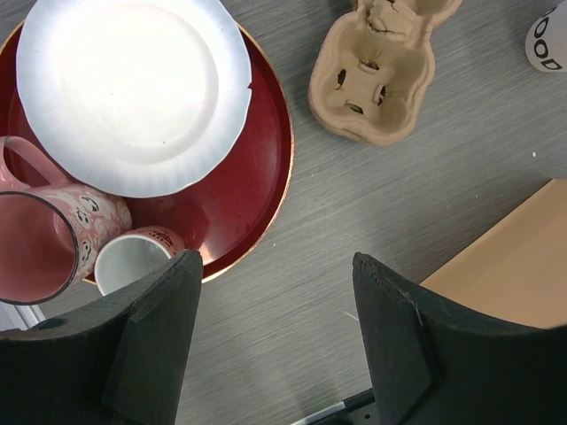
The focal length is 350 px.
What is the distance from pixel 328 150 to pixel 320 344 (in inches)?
9.00

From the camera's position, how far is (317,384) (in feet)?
1.39

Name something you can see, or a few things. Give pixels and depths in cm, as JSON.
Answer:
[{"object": "cardboard cup carrier", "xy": [376, 71], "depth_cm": 34.5}, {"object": "red plate", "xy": [266, 159], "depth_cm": 36.6}, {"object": "white paper plate", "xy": [133, 88], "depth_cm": 33.7}]

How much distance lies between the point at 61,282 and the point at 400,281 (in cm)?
28.1

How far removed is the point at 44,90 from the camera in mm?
312

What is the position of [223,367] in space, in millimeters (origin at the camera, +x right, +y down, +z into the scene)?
(-72, 181, 411)

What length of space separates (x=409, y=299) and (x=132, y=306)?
70 millimetres

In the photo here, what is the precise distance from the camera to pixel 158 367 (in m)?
0.10

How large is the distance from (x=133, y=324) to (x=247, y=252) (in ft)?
0.93

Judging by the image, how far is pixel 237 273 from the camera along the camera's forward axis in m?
0.39

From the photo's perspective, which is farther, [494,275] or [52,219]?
[494,275]

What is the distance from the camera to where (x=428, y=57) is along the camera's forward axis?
30.7 centimetres

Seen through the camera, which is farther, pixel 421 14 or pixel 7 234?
pixel 421 14

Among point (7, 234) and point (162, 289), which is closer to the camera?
point (162, 289)

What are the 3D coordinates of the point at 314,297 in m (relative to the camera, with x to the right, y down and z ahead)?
(0.035, 0.097, 0.404)

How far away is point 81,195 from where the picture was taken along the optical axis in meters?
0.30

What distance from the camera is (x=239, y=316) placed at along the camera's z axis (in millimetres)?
402

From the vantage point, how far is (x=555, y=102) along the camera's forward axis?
386mm
